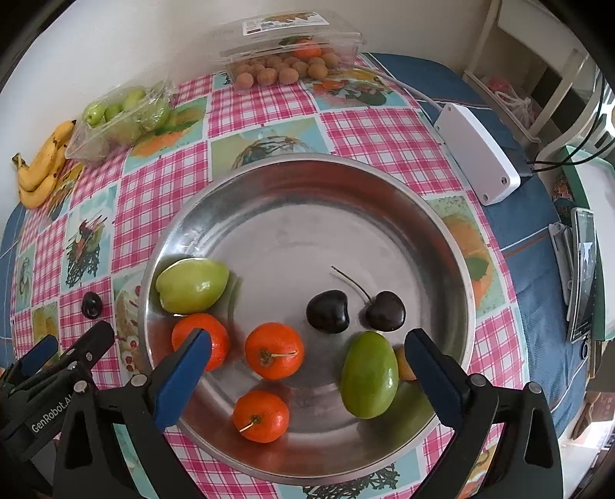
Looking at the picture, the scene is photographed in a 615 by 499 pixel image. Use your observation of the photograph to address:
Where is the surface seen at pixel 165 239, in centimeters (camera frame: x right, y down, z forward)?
(-10.2, -1.7, 14.8)

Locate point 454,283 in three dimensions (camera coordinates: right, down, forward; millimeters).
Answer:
(102, 13, 139)

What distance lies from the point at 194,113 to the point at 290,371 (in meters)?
0.312

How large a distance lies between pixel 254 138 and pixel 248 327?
0.178 metres

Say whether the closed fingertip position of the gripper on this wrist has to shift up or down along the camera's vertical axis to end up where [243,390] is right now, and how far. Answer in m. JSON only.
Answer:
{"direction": "down", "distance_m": 0.054}

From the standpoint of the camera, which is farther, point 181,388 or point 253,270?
point 253,270

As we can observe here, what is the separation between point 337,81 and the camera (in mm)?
242

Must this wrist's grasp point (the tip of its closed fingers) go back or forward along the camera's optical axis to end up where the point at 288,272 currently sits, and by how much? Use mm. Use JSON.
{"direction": "forward", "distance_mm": 43}

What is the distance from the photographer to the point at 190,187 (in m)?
0.196

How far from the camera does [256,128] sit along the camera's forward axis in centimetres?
21.3

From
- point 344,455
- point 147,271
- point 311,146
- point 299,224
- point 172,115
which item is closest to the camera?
point 344,455

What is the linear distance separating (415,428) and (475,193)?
0.735 feet

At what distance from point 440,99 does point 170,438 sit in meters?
0.509

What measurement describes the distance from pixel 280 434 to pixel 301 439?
0.084ft

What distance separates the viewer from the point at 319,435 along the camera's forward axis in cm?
13.5

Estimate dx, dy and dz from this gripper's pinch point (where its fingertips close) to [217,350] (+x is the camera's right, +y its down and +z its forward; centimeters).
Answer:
(-5.6, 1.7, 0.3)

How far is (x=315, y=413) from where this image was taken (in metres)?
0.142

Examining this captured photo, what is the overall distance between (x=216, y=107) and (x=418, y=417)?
0.371 metres

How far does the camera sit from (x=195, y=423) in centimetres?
11.7

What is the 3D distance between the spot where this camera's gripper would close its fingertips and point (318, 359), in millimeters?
40

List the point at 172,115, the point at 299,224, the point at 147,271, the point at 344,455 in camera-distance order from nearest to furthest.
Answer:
1. the point at 344,455
2. the point at 147,271
3. the point at 299,224
4. the point at 172,115

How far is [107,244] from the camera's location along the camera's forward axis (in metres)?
0.185

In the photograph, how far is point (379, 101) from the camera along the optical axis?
0.731ft

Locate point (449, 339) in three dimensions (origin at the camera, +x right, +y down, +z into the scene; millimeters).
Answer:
(98, 52, 134)

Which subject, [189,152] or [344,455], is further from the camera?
[189,152]

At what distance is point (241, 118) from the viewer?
0.218 m

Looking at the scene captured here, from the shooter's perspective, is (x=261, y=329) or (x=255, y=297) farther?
(x=255, y=297)
